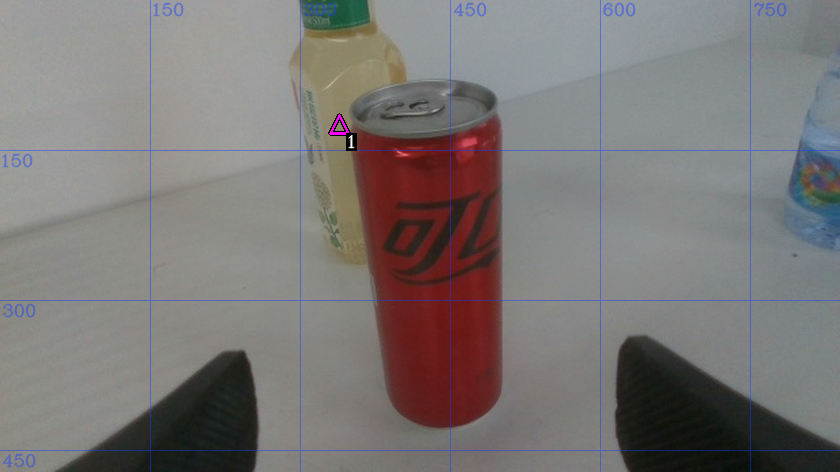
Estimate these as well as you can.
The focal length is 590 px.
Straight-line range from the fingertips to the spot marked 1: 247 mm.
